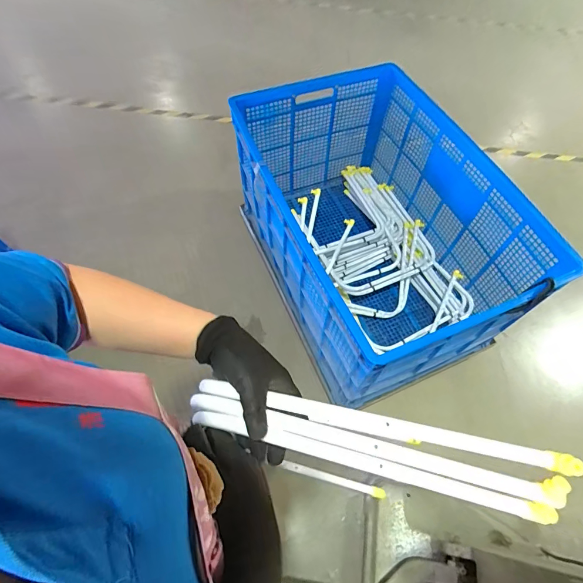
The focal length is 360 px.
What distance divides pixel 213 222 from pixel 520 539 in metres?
1.805

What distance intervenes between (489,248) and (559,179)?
1.230 metres

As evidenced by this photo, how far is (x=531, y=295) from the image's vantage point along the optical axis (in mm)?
912

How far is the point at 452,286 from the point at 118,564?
1.450 metres

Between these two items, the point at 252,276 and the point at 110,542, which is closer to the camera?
the point at 110,542

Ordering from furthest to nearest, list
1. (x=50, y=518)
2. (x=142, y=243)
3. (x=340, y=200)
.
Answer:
(x=142, y=243) > (x=340, y=200) > (x=50, y=518)

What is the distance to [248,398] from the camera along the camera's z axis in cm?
37.3

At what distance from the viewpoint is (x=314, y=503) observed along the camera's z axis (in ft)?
4.209

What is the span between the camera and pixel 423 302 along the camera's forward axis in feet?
4.835

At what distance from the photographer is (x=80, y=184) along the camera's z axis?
210.2 cm

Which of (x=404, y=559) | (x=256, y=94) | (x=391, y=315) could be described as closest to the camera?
(x=404, y=559)

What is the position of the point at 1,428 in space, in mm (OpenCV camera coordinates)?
(-136, 64, 175)

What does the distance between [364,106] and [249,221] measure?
72.4cm

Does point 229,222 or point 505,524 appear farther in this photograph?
point 229,222

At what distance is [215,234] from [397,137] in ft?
3.309

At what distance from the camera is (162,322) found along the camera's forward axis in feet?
1.298

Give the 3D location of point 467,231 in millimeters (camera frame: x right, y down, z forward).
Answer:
(664, -229, 1351)

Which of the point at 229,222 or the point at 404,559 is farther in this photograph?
the point at 229,222

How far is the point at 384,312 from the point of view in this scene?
1487 mm

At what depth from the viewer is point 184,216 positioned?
2007 millimetres

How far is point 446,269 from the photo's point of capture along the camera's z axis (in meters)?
1.499

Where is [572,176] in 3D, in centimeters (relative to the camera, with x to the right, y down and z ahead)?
(165.1, -67.7, 208.4)

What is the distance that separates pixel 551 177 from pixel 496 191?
4.103 ft
